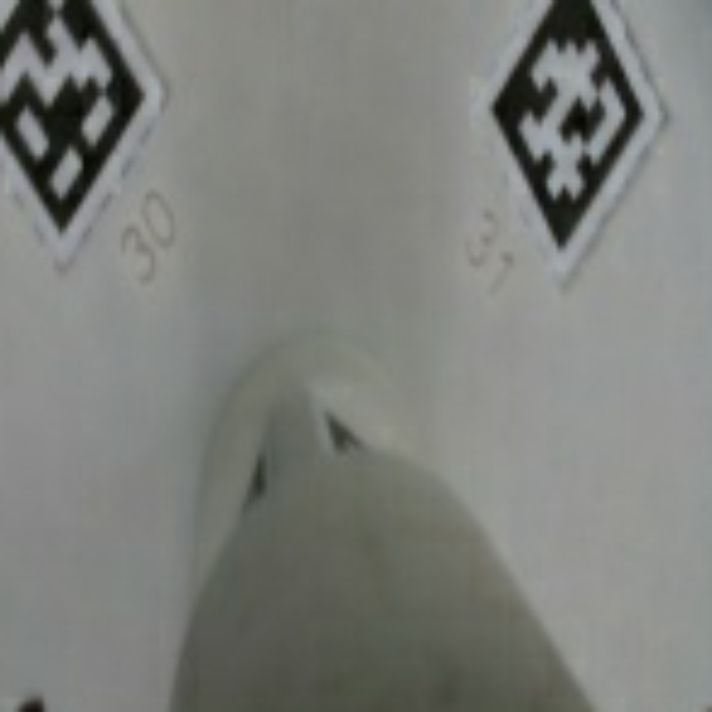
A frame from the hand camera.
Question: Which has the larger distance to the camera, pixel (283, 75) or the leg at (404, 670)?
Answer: It would be pixel (283, 75).

